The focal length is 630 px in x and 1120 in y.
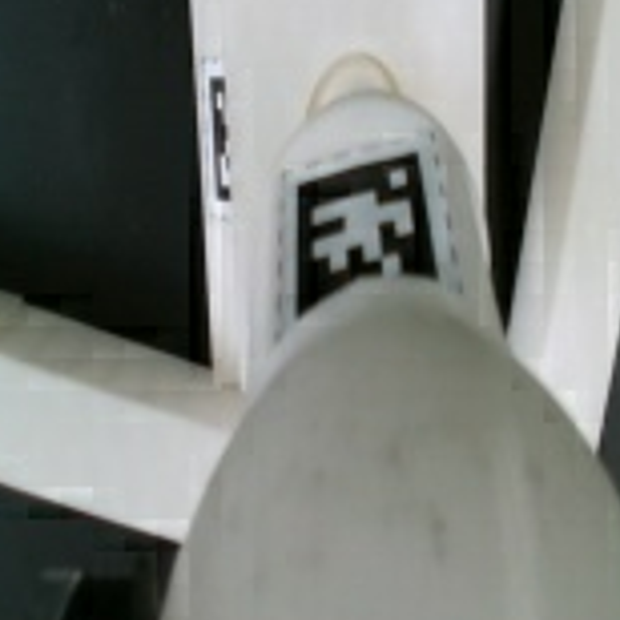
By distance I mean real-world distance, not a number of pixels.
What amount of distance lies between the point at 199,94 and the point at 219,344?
0.138ft

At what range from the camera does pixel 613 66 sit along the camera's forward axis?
169 mm

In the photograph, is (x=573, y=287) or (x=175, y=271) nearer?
(x=573, y=287)

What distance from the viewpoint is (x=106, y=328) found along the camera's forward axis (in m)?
0.205

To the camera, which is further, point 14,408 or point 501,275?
point 501,275

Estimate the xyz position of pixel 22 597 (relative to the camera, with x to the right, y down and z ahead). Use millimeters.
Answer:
(-93, 52, 215)

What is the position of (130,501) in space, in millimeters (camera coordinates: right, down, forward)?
(-49, 29, 180)

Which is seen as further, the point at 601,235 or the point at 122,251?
the point at 122,251

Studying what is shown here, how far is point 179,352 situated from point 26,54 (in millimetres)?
67

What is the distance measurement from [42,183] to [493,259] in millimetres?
142

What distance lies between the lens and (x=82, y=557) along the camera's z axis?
0.214m

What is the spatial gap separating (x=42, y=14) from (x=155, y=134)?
37mm

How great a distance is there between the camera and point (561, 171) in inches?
7.12

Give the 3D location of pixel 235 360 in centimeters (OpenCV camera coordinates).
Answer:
(-2.2, 0.9, 19.4)

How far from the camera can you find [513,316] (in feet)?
0.660

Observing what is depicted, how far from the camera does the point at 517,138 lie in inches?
7.90

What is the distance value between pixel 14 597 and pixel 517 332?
169mm

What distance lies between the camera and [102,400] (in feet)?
0.579

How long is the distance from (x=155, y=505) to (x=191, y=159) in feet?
0.197

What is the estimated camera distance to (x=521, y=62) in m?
0.198

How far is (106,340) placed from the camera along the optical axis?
0.662 feet
